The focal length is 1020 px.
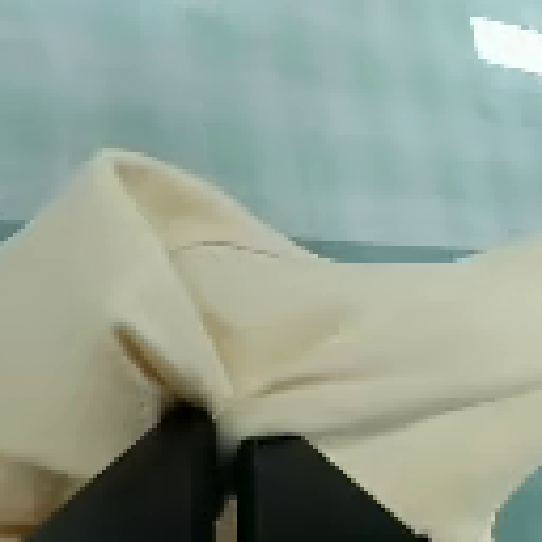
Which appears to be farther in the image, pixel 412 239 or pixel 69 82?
pixel 412 239

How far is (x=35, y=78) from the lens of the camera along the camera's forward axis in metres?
0.556

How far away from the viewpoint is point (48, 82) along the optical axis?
56.2 cm

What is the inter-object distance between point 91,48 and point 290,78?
0.165 m

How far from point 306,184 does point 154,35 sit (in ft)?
0.466

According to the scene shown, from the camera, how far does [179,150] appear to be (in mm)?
615

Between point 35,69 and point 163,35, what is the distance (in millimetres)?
103

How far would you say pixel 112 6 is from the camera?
609 mm

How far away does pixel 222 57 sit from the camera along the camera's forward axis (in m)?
0.663

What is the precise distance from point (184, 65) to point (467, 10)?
35.6cm

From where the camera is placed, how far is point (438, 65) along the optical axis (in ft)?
2.744

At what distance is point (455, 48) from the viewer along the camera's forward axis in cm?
86.3

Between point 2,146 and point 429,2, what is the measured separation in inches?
17.86

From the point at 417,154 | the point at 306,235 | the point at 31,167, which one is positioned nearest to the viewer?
the point at 31,167

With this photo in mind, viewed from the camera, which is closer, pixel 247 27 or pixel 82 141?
pixel 82 141

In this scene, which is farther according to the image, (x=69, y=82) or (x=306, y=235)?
(x=306, y=235)

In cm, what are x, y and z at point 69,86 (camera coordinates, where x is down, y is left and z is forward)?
(-10.4, 11.3, 57.1)

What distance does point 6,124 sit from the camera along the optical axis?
0.535 m

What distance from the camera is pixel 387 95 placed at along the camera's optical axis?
2.551 feet

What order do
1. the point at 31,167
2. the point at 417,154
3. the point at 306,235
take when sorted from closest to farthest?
1. the point at 31,167
2. the point at 306,235
3. the point at 417,154

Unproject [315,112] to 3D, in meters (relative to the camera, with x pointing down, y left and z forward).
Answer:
(-0.111, -0.031, 0.713)

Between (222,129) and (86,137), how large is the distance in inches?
4.17

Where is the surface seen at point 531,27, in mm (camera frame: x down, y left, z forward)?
(-229, -244, 964)
